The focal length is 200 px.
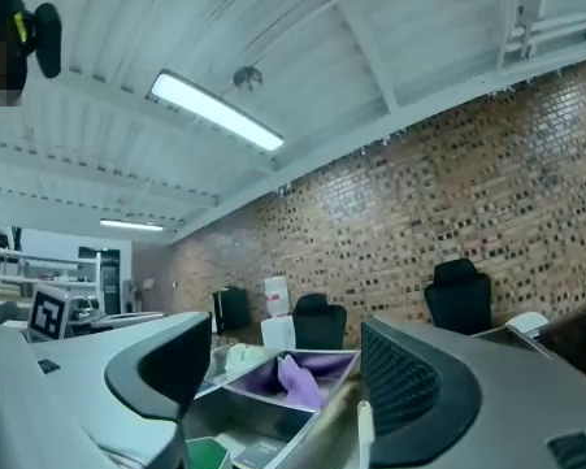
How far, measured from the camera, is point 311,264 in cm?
275.2

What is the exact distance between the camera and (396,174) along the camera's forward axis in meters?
2.216

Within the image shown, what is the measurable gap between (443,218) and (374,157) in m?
1.152

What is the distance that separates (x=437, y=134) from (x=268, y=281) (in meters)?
2.948

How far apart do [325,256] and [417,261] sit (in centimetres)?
114.0

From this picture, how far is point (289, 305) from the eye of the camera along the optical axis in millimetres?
2683

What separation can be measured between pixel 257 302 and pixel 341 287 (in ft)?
5.077

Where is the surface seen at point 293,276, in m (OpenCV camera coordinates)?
(0.002, 0.623, 2.906)

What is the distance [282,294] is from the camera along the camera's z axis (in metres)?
2.643

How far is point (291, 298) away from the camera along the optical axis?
2.859 metres

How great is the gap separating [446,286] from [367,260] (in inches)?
36.01

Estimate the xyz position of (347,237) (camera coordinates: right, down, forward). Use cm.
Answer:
(69.9, 3.7, 248.0)

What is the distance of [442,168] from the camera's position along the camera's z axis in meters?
1.926

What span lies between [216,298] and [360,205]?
8.444 ft

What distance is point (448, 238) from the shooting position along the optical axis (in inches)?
71.31

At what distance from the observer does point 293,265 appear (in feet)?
9.627

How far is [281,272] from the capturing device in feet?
10.000

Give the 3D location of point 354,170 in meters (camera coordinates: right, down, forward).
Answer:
(0.845, -0.866, 2.563)
